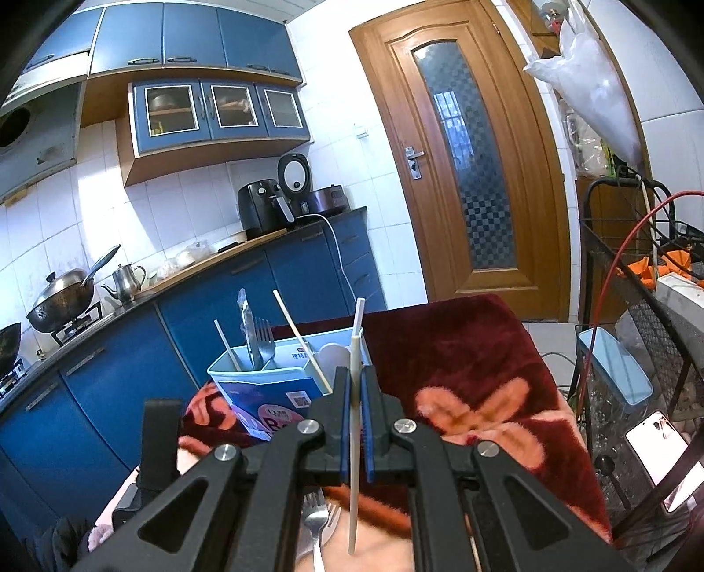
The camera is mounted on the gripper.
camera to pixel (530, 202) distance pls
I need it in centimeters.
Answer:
103.9
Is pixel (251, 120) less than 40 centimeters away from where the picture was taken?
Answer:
no
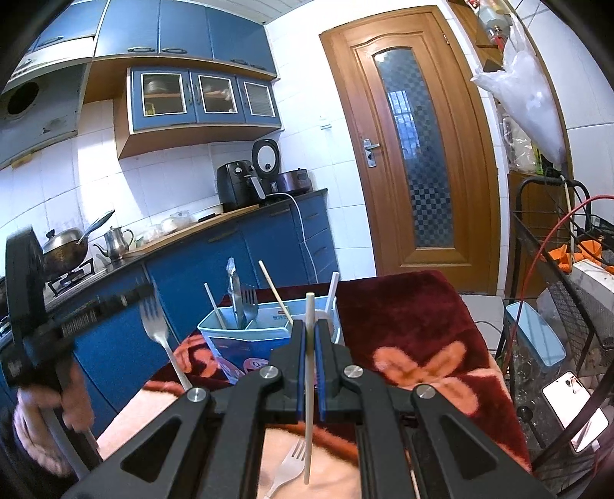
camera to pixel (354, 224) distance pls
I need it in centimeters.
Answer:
156.3
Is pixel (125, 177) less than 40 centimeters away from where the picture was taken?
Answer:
no
